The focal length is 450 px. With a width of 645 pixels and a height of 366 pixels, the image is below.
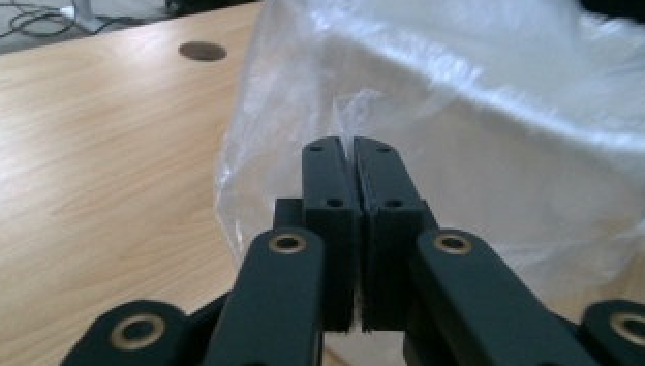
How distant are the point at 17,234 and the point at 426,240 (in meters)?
0.251

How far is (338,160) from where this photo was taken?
10.4cm

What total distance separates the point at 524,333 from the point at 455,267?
0.016m

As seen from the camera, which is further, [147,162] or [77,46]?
[77,46]

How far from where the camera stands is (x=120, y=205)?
0.275 meters

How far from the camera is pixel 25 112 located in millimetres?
331

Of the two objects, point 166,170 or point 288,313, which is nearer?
point 288,313

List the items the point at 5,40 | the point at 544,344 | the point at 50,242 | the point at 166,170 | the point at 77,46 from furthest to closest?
the point at 5,40 → the point at 77,46 → the point at 166,170 → the point at 50,242 → the point at 544,344

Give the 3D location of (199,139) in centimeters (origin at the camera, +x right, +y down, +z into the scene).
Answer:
(-9.4, -3.3, 34.4)

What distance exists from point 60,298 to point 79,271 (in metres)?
0.018

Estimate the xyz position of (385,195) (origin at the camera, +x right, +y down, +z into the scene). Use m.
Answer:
(0.012, 0.002, 0.088)

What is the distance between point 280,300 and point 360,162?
0.048m

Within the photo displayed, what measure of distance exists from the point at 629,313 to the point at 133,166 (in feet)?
0.987

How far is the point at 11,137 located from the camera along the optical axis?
0.306m

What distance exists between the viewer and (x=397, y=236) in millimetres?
84

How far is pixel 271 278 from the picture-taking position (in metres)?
0.068

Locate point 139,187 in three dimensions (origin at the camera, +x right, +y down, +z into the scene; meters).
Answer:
(-0.120, 0.003, 0.291)

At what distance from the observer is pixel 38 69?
383mm

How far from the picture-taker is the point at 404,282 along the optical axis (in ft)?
0.281

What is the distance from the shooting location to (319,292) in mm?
65

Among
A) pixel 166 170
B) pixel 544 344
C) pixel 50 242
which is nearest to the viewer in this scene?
pixel 544 344

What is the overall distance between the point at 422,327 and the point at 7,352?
20.1 cm

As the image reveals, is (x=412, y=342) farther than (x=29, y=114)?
No
